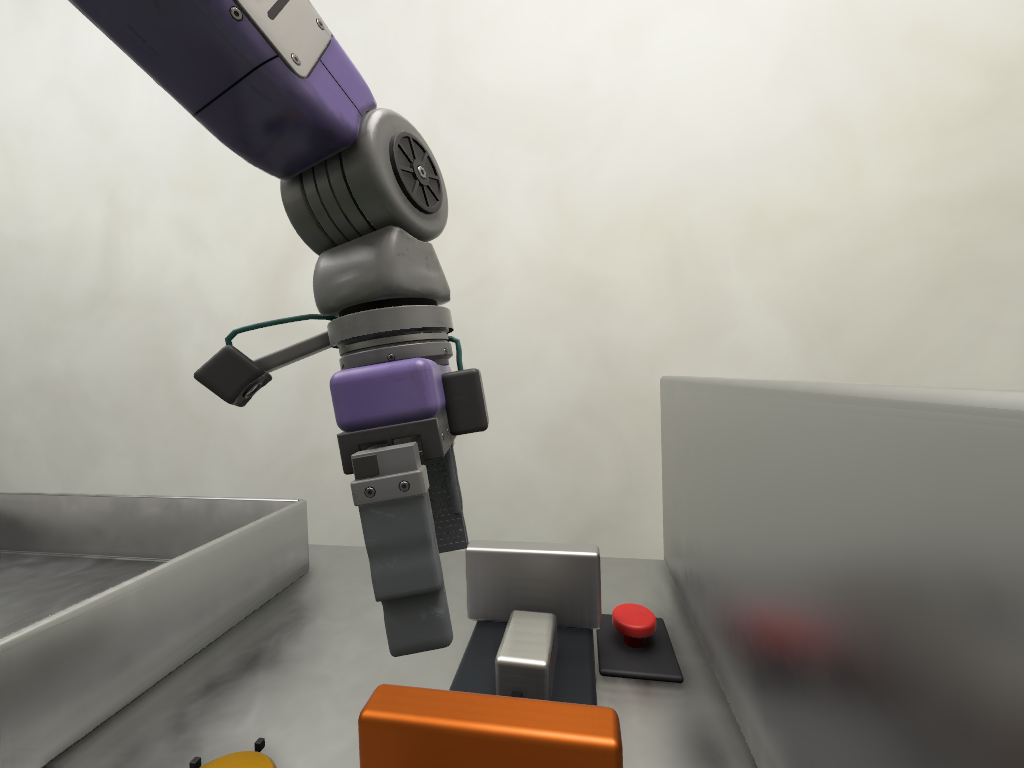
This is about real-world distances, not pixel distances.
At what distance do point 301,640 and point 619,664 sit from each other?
0.41 metres

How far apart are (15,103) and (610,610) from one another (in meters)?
2.34

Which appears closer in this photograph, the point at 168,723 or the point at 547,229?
the point at 168,723

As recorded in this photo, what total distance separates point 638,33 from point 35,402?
7.206 ft

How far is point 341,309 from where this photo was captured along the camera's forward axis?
0.22 metres

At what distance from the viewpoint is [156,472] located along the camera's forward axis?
4.255ft

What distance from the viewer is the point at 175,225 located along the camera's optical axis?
4.130 feet

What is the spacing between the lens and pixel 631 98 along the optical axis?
1026mm

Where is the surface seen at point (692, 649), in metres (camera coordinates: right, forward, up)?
(0.219, 0.487, -0.322)

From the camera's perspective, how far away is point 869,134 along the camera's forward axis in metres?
0.94

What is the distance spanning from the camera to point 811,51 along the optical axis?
37.65 inches

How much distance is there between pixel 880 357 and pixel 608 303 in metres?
0.65

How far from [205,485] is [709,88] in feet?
5.97

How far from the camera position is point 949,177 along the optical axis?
0.92 m

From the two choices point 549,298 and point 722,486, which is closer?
point 722,486

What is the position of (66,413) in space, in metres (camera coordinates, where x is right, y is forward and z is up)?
(-1.498, 1.349, -0.099)

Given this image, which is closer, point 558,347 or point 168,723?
point 168,723

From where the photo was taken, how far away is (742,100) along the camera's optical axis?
98.4cm

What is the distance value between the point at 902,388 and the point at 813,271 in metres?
1.00

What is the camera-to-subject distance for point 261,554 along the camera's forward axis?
1.995ft

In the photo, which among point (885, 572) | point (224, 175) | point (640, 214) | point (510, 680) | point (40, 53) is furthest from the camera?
point (40, 53)

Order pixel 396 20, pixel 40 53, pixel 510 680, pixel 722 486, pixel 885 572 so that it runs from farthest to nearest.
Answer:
1. pixel 40 53
2. pixel 396 20
3. pixel 722 486
4. pixel 510 680
5. pixel 885 572

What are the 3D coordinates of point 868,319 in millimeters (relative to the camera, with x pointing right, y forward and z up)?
(846, 953, 153)
